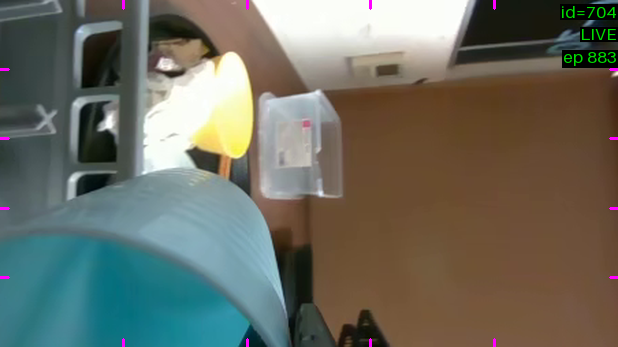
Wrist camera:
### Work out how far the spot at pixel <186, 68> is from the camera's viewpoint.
about 420 millimeters

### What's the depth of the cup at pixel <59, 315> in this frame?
about 105 millimeters

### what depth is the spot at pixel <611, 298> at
about 1042 millimeters

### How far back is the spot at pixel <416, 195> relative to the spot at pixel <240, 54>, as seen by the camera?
about 479 millimeters

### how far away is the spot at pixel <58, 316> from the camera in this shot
about 104 millimeters

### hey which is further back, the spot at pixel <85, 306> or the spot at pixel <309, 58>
the spot at pixel <309, 58>

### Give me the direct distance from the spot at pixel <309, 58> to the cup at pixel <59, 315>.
about 968 millimeters

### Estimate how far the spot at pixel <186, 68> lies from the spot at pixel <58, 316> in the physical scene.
about 348 millimeters

